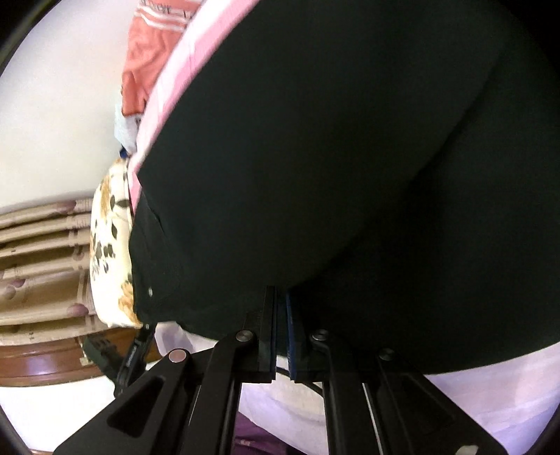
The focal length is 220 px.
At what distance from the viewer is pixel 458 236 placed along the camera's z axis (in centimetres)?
6.9

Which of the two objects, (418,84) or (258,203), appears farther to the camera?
(258,203)

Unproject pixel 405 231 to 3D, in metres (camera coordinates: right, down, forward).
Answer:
(0.057, -0.002, 0.086)

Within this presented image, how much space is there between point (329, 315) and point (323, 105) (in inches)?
4.28

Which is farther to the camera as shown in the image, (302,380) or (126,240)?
(126,240)

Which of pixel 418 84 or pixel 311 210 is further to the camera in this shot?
pixel 311 210

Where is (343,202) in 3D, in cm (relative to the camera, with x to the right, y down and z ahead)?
(3.1, -1.6, 9.9)

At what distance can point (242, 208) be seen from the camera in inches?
5.30

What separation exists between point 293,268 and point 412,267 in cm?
6.5

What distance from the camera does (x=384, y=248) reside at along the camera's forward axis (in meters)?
0.092

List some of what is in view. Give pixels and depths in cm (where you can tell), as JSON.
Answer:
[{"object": "wooden headboard", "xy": [43, 364]}, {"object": "black pants", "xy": [315, 157], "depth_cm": 10.1}]

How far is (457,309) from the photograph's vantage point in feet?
0.226

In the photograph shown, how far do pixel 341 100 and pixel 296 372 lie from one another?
11.6 centimetres

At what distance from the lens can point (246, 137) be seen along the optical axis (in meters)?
0.120

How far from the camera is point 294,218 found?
0.115 meters

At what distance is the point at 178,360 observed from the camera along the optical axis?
0.064m

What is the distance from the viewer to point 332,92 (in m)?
0.086

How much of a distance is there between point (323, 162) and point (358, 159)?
17mm
